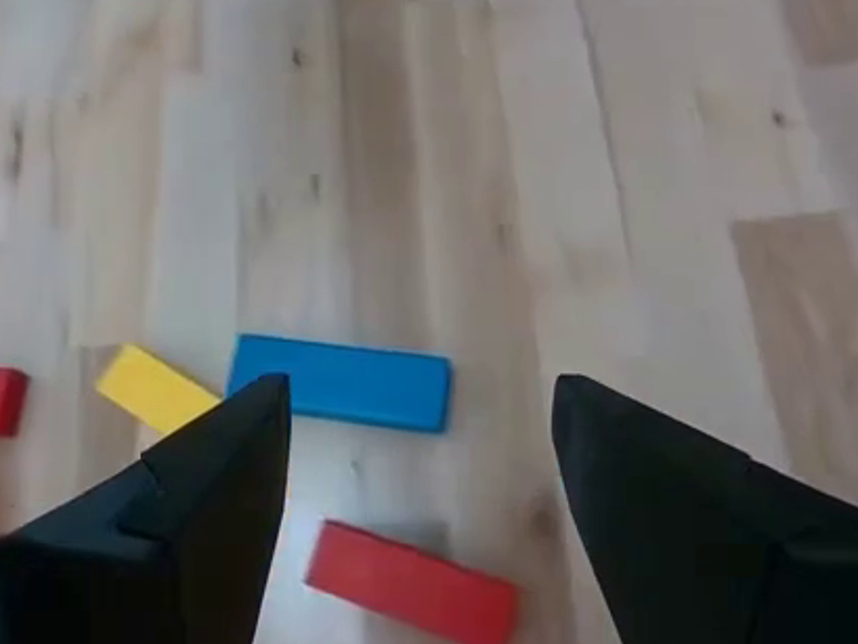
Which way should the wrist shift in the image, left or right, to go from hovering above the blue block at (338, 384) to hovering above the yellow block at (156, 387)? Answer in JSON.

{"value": "left"}

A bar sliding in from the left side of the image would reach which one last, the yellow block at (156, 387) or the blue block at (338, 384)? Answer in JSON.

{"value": "the blue block"}

